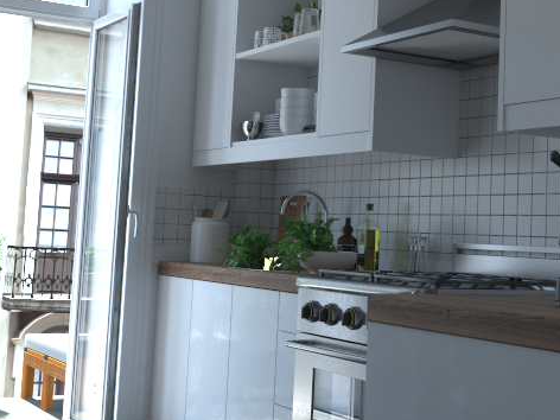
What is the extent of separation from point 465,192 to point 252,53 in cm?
127

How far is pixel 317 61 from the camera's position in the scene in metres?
4.64

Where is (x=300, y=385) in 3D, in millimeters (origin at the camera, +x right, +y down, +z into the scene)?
(70, 564, 3460)

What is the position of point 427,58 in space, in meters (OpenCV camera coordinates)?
(0.54, -0.55, 3.75)

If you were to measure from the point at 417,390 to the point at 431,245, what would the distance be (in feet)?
4.68

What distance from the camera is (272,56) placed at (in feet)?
15.0

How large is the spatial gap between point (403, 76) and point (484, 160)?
1.37 feet

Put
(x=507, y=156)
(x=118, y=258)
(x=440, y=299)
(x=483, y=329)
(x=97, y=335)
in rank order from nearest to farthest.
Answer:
(x=483, y=329) < (x=440, y=299) < (x=507, y=156) < (x=118, y=258) < (x=97, y=335)

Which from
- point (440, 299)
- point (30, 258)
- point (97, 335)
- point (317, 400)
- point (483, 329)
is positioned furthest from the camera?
point (97, 335)

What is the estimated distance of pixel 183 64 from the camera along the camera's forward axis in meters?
5.04

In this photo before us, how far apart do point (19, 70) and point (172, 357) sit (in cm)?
891

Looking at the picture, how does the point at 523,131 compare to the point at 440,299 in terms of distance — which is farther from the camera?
the point at 523,131

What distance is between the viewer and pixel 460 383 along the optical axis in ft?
8.00

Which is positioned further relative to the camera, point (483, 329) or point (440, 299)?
point (440, 299)

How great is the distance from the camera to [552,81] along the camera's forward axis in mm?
2654

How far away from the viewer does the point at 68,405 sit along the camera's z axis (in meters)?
5.22

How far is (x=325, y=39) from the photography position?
399 cm

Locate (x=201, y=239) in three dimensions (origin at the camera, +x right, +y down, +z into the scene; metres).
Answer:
(-0.36, 0.13, 4.90)

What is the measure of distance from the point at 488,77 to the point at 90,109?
7.53 ft

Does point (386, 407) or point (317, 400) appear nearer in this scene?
point (386, 407)

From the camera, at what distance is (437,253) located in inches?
155

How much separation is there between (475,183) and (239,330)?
1.14m

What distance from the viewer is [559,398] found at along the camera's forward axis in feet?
7.06
